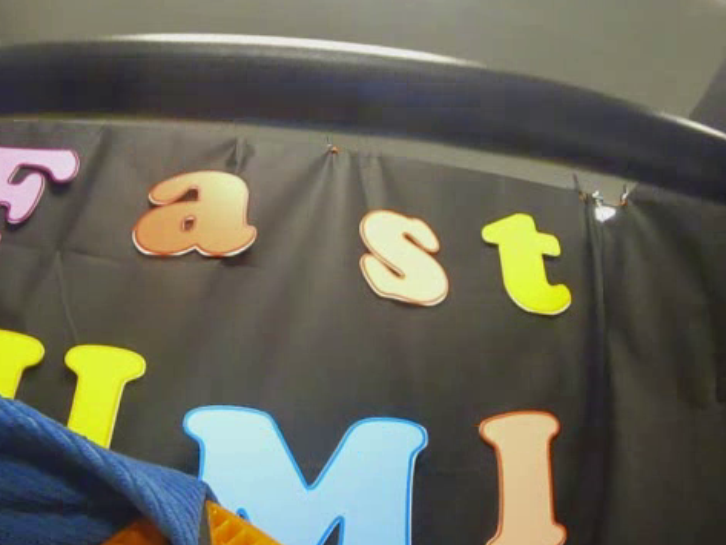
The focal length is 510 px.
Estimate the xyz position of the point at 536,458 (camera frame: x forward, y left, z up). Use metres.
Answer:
(0.723, -0.308, -0.326)

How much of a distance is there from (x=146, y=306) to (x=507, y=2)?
199.1 cm

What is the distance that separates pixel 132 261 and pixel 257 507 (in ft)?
1.617

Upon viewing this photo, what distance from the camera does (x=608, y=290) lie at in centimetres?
94.8

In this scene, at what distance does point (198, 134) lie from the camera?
0.956m

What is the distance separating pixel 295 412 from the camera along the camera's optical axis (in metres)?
0.682

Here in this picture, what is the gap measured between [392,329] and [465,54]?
6.005 feet

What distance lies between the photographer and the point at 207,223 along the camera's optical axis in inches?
32.70

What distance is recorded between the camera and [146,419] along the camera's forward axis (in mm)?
617

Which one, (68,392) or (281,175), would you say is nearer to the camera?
(68,392)

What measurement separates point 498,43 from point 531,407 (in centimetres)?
189.6

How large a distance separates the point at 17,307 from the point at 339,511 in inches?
24.58

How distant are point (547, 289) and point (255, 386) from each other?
0.612m

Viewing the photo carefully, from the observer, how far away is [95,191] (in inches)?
31.61

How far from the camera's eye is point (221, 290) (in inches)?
30.45

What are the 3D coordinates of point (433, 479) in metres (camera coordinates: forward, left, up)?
(0.668, -0.126, -0.336)

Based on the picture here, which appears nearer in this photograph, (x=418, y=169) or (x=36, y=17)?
(x=418, y=169)

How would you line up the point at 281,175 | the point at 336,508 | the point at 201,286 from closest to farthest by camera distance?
the point at 336,508 → the point at 201,286 → the point at 281,175

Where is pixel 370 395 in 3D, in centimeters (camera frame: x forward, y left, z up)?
(72.8, -1.9, -20.8)

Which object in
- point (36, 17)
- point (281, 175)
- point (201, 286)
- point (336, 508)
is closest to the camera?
point (336, 508)

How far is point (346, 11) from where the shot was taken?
1.864 m

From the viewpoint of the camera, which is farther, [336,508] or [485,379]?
[485,379]

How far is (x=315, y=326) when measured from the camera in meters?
0.778
